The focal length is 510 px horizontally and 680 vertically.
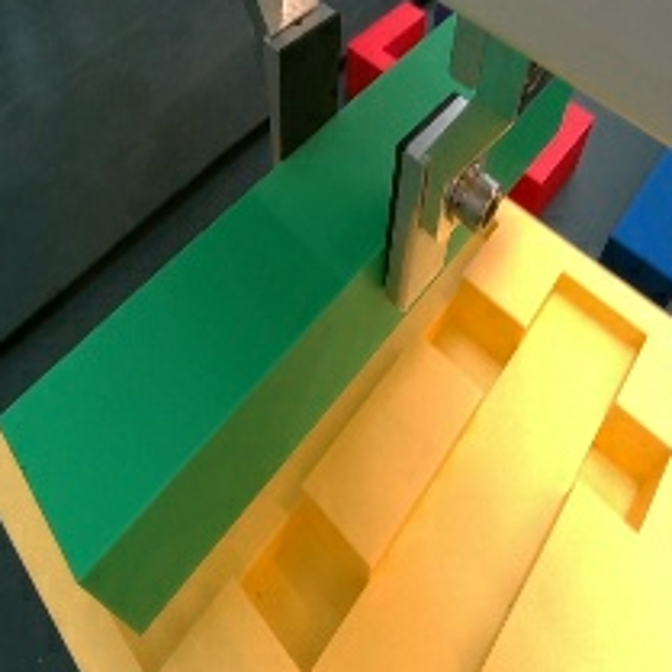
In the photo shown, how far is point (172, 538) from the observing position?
11.0 cm

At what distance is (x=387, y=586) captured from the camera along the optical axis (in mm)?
178

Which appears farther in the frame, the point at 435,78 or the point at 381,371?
the point at 381,371

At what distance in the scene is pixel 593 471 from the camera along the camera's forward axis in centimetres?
21.4

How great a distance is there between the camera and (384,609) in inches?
6.86

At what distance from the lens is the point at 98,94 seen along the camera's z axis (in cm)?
28.7

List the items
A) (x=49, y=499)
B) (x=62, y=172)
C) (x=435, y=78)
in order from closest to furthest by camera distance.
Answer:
1. (x=49, y=499)
2. (x=435, y=78)
3. (x=62, y=172)

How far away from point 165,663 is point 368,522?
74mm

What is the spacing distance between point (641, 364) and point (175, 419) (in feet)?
0.624

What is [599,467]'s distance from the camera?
214mm

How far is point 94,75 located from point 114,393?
0.235 metres

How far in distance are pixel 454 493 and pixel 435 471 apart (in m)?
0.013

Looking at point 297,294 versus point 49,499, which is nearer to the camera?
point 49,499

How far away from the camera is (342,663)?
166 mm

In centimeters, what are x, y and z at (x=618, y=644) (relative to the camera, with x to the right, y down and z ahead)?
(9.0, 7.3, 16.2)

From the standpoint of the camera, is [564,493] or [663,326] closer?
[564,493]

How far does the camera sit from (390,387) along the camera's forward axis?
202mm

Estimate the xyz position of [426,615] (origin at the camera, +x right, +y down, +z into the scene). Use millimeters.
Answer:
(31, 72, 174)

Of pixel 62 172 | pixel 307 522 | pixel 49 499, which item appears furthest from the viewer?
pixel 62 172

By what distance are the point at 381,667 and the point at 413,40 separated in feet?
1.081

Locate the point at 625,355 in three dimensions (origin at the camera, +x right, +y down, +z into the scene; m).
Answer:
(0.127, 0.006, 0.223)

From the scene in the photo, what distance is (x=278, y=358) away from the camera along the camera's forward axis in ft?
0.366

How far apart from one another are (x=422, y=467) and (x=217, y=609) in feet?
0.264
